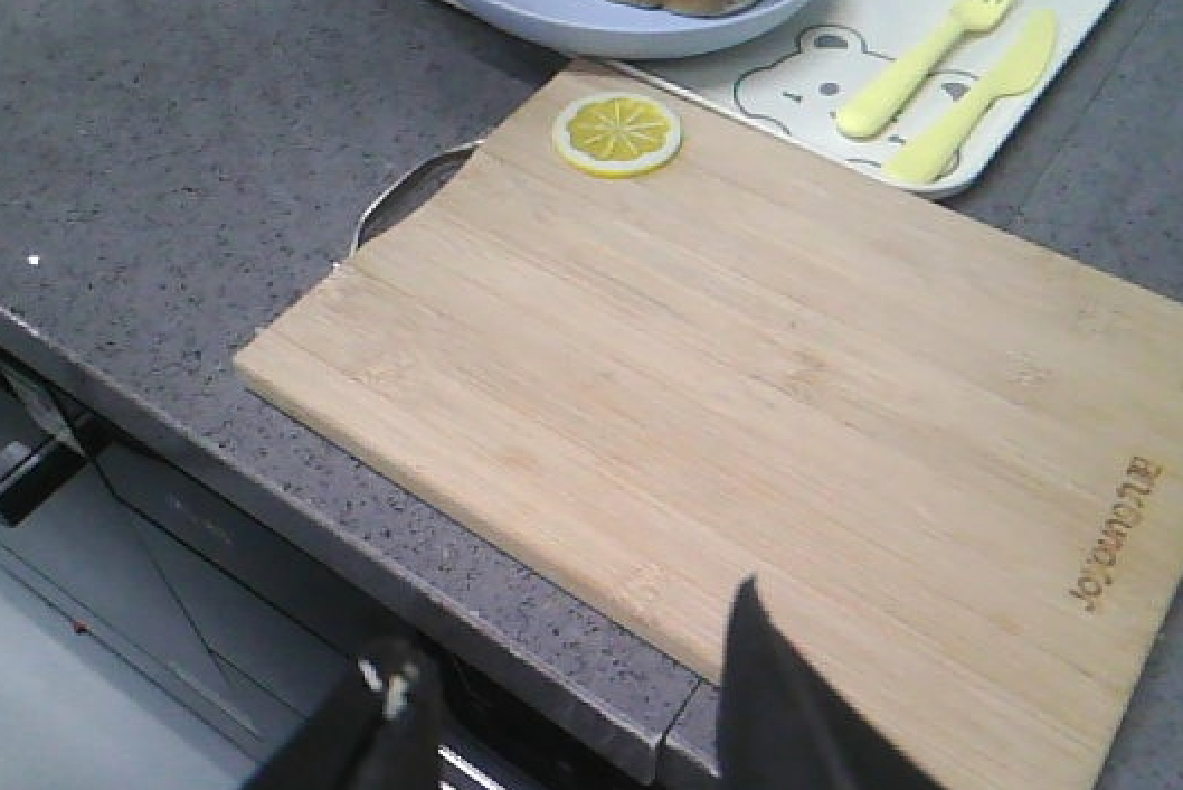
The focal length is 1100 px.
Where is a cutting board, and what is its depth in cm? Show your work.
Location: (725, 365)
Edges: (353, 260), (1169, 604)
Size in pixels = √((1169 - 353)² + (604 - 260)²) = 886 px
Physical size ≈ 32.6 cm
Depth = focal length · physical size / size in pixels = 1100 · 32.6 / 886 = 40.5 cm
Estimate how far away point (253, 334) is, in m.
0.457
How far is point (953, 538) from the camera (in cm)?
37.7
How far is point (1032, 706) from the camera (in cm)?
34.2
